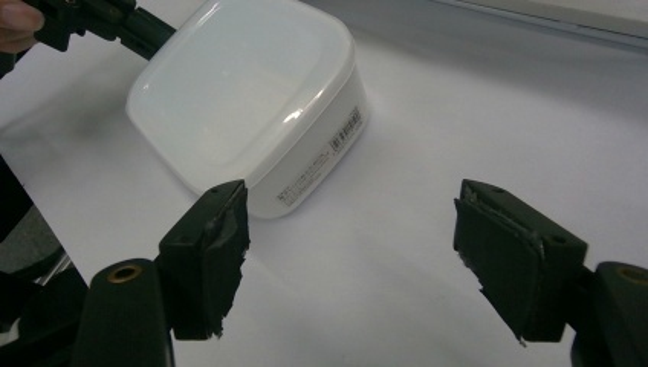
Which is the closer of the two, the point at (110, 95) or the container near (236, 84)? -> Closer: the container near (236, 84)
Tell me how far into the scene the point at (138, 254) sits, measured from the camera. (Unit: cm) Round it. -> The camera is 24 cm from the point at (138, 254).
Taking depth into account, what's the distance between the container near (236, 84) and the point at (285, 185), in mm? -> It comes to 60 mm.
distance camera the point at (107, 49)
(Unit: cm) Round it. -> I'd say 36 cm.
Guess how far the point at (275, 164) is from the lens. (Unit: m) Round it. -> Approximately 0.16 m.
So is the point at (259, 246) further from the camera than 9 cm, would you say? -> Yes
